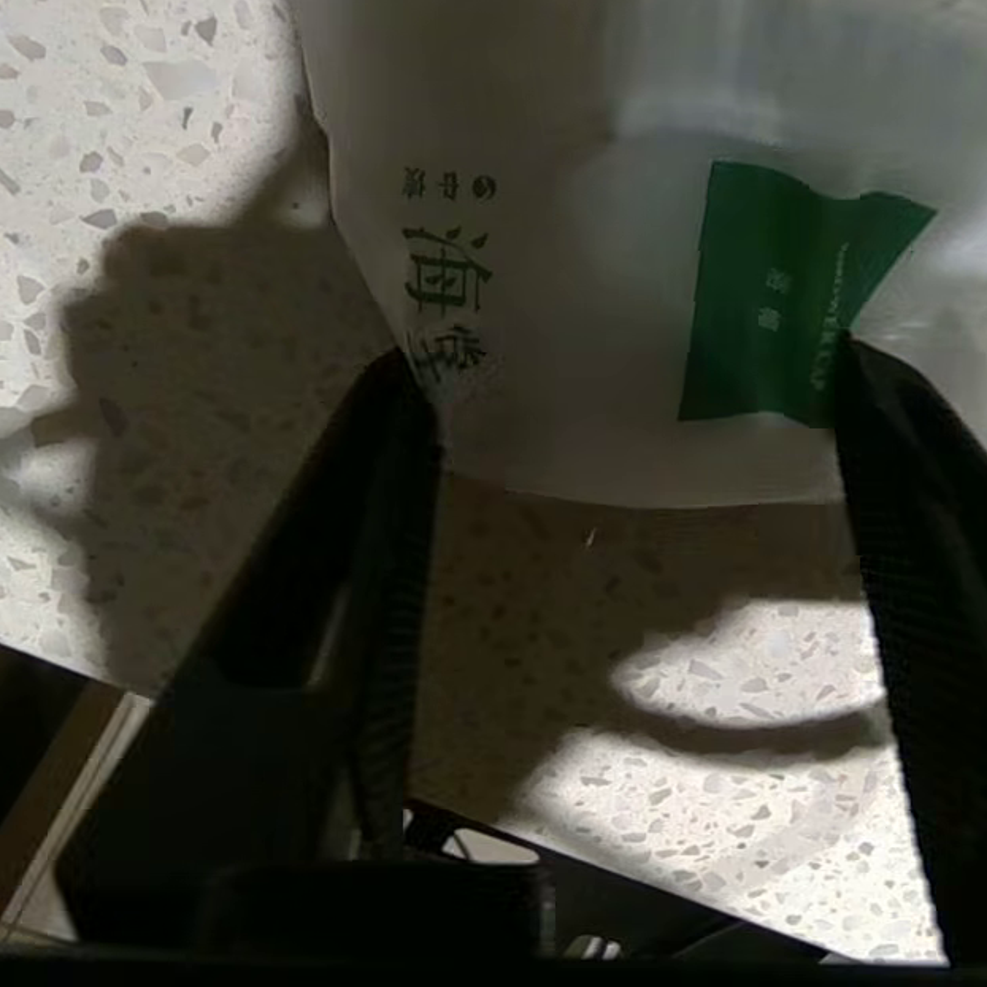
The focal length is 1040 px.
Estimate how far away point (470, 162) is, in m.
0.115
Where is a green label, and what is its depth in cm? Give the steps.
Location: (798, 251)
Opposite edges: (790, 416), (821, 196)
Span in the image = sqrt((821 - 790)^2 + (416 - 196)^2) = 222 px
Actual span ≈ 2.8 cm
Depth = focal length * actual span / span in the image = 1040 * 2.8 / 222 = 13.1 cm
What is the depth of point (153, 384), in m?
0.136
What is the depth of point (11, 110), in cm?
11.9
